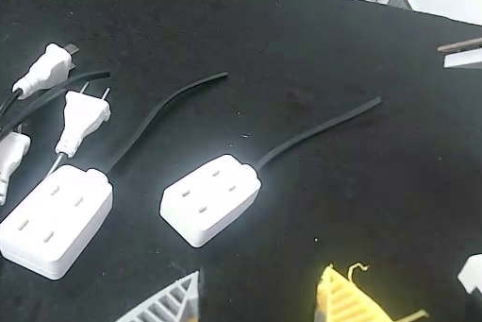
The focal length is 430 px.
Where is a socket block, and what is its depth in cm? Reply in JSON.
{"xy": [53, 217], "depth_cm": 18.6}
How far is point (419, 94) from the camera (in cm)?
34.4
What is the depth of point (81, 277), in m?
0.196
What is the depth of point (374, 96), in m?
0.329
